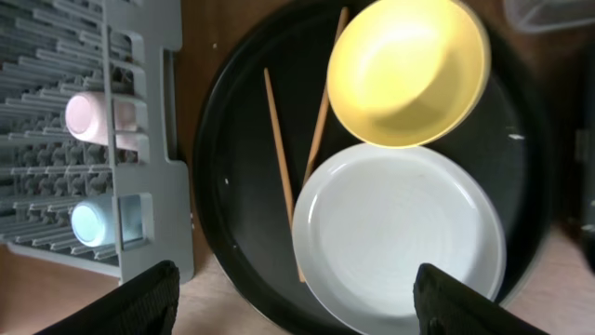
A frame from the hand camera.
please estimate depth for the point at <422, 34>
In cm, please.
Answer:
Roughly 25.5 centimetres.
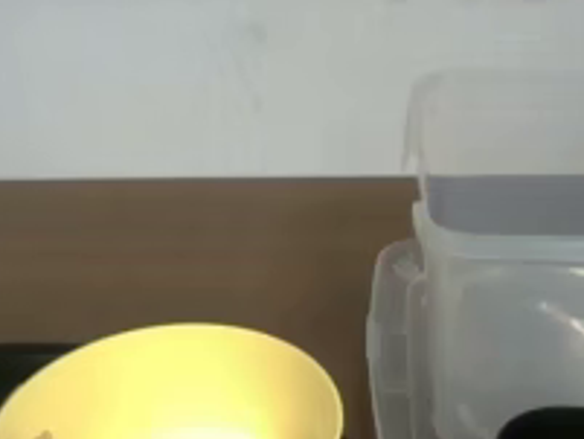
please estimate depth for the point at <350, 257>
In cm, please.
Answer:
Roughly 52.8 centimetres.
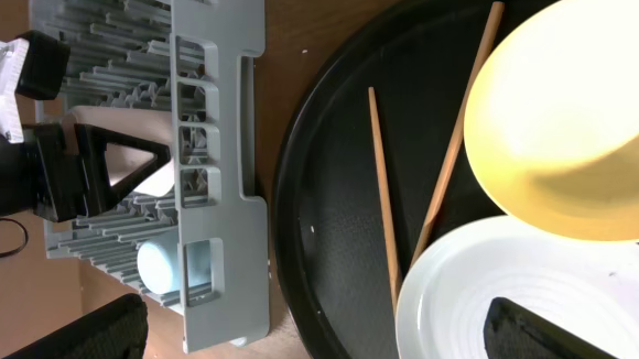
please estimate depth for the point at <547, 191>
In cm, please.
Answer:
Roughly 21.4 centimetres.
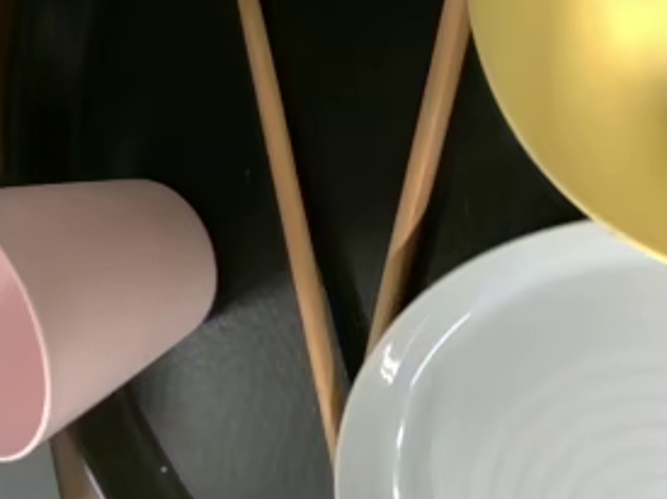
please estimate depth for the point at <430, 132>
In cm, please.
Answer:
Roughly 20.8 centimetres.
